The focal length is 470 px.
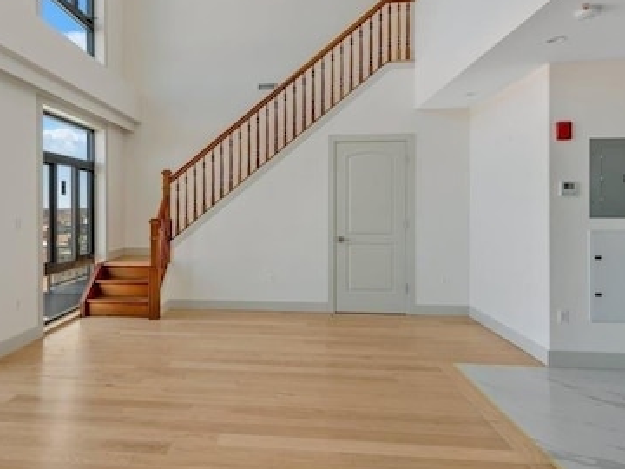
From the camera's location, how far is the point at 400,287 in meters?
6.56

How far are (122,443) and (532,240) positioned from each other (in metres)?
4.11

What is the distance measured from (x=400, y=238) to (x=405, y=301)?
84cm

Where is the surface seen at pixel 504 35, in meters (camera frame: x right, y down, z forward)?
(1.41, -1.52, 3.71)

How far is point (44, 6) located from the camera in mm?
5178

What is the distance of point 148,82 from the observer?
7.70 metres

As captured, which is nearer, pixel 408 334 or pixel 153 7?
pixel 408 334

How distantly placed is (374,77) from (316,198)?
5.93ft

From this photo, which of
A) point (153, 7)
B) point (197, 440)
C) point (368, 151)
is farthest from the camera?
point (153, 7)

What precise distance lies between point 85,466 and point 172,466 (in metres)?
0.49

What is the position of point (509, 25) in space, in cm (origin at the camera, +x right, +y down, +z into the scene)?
(141, -155, 360)

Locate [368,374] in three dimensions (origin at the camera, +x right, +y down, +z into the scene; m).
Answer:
(0.45, 1.21, 4.30)

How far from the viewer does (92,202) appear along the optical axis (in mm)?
6927

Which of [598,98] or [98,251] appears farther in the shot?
[98,251]

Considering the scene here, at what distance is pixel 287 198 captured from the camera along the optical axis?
6469 mm

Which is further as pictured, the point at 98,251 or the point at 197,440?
the point at 98,251

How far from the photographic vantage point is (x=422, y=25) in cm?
595

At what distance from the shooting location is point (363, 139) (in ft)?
21.1

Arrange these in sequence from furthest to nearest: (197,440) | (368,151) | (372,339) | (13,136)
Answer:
(368,151), (372,339), (13,136), (197,440)

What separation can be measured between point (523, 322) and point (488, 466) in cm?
260

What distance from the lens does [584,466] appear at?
2.96m

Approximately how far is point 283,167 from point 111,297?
2978 mm

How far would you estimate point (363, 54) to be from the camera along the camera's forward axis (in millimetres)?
7233
